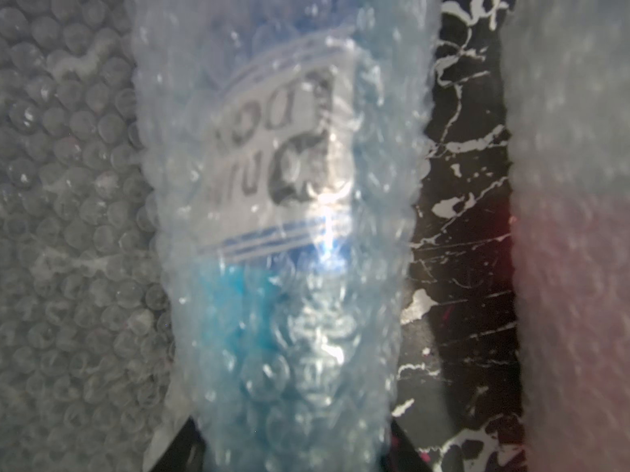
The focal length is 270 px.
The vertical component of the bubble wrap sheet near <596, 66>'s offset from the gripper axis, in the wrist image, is 0.09 m up.
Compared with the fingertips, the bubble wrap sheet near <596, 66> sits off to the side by 0.07 m to the right.
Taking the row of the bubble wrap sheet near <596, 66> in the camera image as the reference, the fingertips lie below it.
